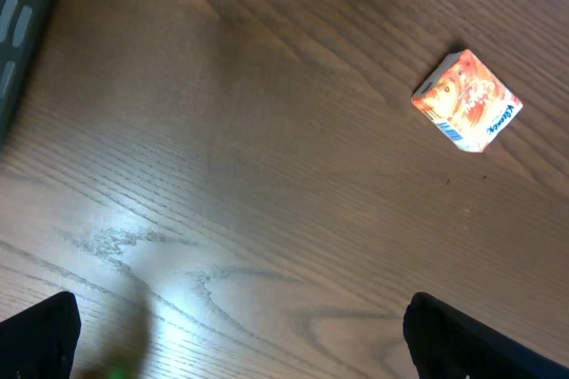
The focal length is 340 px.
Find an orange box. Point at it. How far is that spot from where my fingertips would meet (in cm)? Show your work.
Where the fingertips would meet: at (237, 311), depth ≈ 9.5 cm
Orange box: at (464, 99), depth ≈ 27.8 cm
Ahead = object depth − fingertip depth = 27.8 − 9.5 = 18.3 cm
Right of the fingertips ≈ 18.4 cm
Down from the fingertips ≈ -10.8 cm
Distance = √(ahead² + right² + down²) = √(18.3² + 18.4² + (-10.8)²) = 28.1 cm
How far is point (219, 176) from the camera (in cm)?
29.8
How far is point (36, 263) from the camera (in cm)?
29.6
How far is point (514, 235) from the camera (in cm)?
34.9
